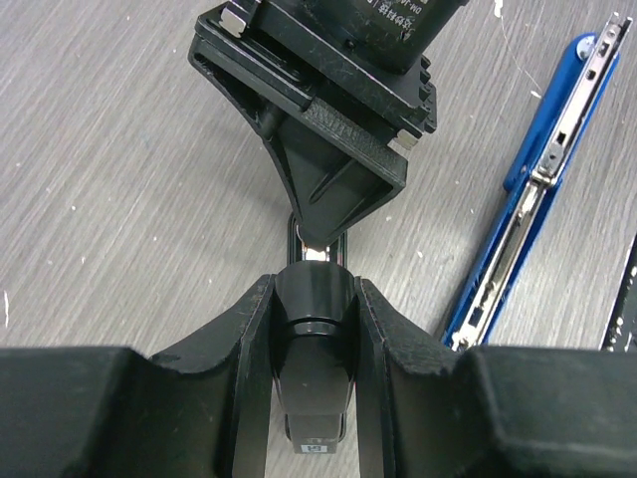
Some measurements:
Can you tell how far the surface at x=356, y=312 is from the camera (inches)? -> ~4.8in
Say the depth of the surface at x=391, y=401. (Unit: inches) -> ~3.0in
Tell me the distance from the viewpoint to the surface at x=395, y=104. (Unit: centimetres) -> ~15.0cm
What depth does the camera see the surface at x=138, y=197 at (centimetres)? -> ~29.1cm
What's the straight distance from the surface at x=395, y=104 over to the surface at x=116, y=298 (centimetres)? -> ~22.9cm
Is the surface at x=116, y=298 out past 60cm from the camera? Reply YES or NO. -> NO
